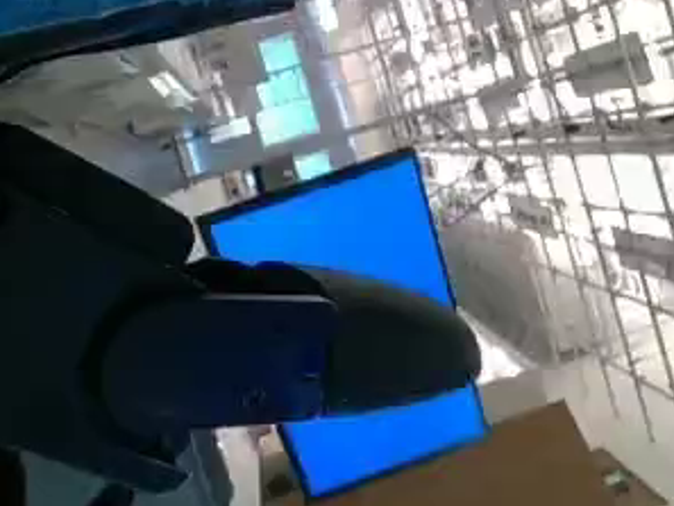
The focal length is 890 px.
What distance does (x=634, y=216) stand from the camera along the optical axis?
16.677 ft

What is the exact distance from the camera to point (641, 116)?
4.623 meters

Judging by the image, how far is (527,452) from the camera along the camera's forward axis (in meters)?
4.511

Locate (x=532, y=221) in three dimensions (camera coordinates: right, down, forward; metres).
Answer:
(1.355, -0.227, 6.169)

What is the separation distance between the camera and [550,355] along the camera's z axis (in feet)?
20.047

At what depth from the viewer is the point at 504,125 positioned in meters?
6.081

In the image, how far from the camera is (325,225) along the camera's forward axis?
1450 mm

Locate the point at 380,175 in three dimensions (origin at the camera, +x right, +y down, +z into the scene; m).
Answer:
(0.071, -0.127, 1.448)

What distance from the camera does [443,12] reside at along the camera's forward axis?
585.4 cm

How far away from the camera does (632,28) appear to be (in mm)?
4507

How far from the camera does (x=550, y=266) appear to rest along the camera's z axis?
6.121m

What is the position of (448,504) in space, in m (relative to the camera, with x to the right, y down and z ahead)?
(0.519, 1.161, 4.270)
